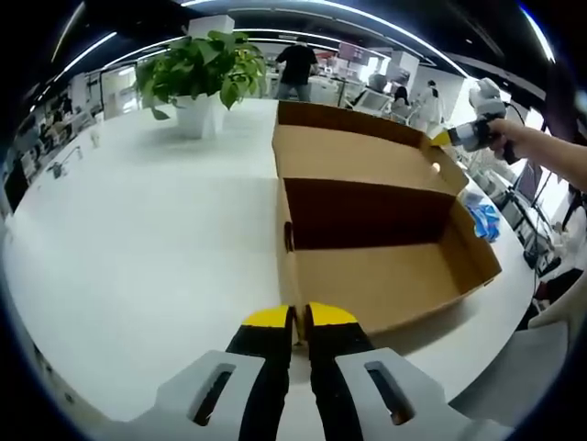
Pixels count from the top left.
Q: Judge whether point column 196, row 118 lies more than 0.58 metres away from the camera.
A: no
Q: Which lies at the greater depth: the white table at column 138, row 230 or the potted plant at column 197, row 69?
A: I think the potted plant.
